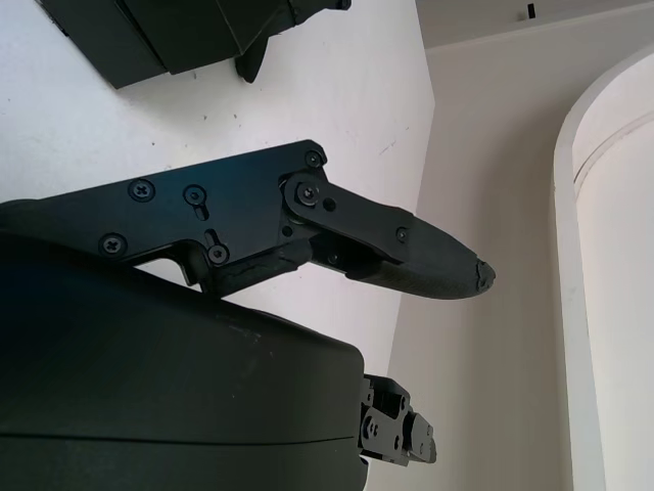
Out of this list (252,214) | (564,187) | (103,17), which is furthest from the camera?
(564,187)

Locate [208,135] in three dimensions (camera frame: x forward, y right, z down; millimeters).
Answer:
(260, -82, -72)

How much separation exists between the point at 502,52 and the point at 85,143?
4.299 feet

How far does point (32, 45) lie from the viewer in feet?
0.538

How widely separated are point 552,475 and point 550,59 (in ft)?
3.433

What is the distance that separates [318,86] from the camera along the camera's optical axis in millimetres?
399

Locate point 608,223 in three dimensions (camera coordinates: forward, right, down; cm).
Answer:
(83.8, 57.5, -4.8)

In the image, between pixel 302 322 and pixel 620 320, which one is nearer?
pixel 302 322

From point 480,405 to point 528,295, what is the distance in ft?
0.817

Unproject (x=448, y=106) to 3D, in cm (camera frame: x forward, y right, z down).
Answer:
(117.7, 33.1, -40.9)

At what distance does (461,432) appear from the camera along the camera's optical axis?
0.761 meters

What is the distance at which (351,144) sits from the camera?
47.7 centimetres

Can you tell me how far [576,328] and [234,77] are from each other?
59.6 cm

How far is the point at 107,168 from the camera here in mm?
196

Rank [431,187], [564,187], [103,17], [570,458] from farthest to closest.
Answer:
[431,187] > [564,187] > [570,458] > [103,17]

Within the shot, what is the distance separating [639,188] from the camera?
0.851 m

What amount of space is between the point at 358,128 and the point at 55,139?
37.2 cm

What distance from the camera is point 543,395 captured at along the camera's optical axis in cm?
73.9

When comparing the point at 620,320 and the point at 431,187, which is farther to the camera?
the point at 431,187

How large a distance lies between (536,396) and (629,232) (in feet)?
1.274

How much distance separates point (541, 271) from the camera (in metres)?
0.850

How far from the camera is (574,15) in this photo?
46.15 inches

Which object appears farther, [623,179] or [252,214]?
[623,179]
